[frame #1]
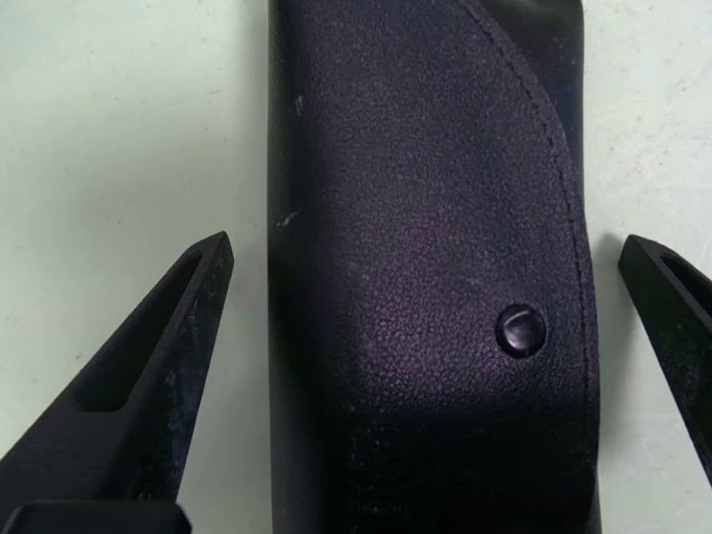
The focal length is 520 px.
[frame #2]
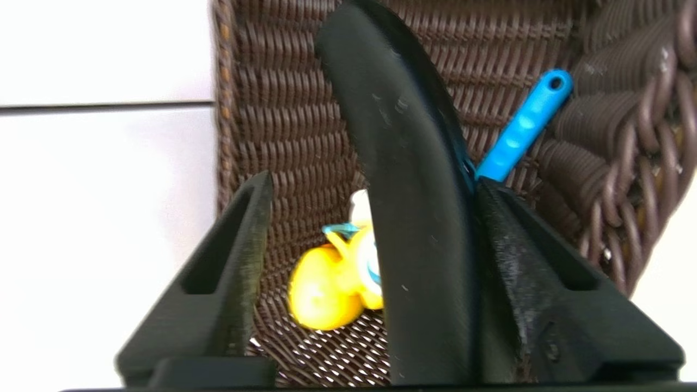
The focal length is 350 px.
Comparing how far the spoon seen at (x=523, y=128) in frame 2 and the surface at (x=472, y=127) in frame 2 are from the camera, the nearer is the spoon seen at (x=523, y=128) in frame 2.
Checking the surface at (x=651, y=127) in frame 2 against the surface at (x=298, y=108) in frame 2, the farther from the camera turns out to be the surface at (x=298, y=108) in frame 2.
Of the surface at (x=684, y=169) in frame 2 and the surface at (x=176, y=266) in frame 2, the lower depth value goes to the surface at (x=684, y=169) in frame 2.
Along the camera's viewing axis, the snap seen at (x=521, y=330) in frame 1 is 3.7 inches out.
